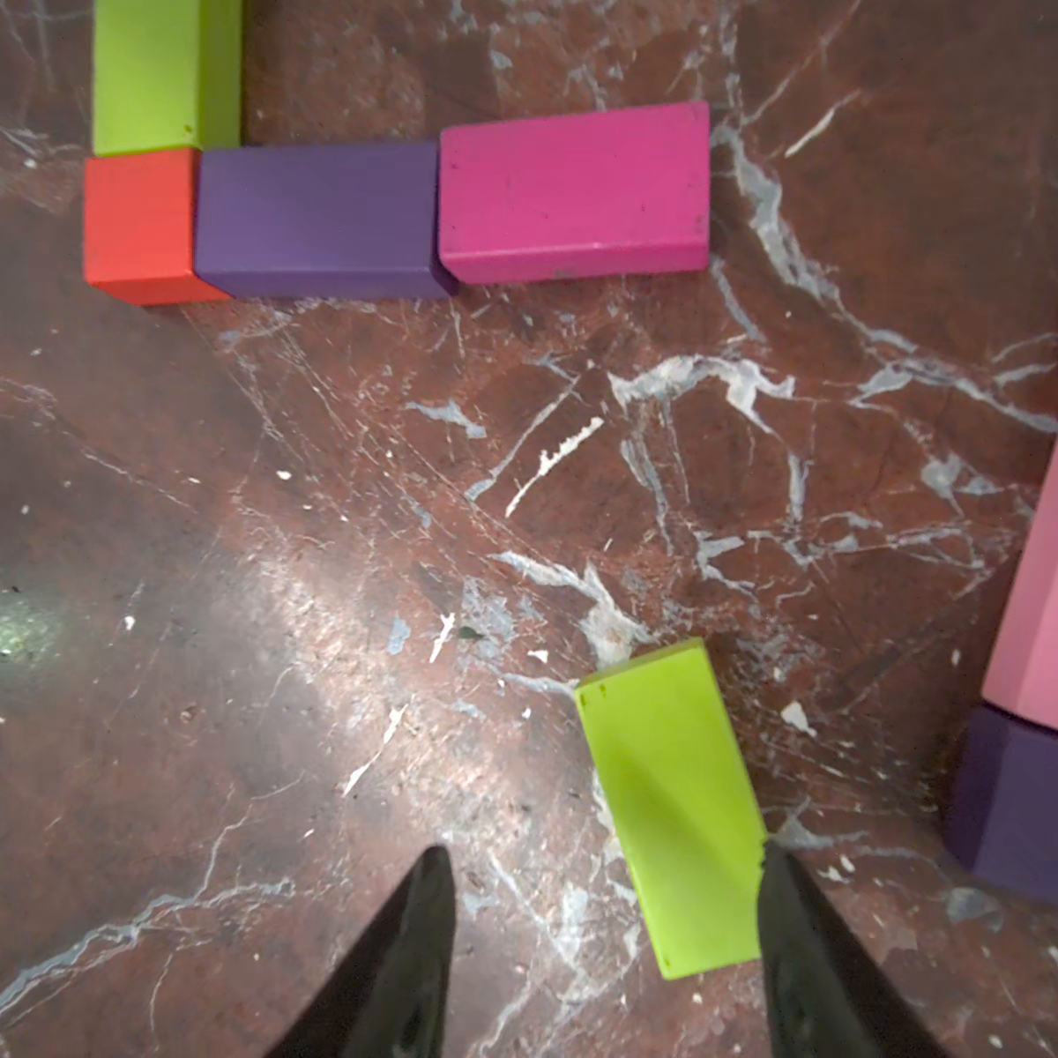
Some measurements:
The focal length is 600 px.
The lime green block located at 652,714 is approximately 1in in width.
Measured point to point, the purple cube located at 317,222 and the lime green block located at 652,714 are 5in apart.
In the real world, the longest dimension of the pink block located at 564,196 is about 2in.
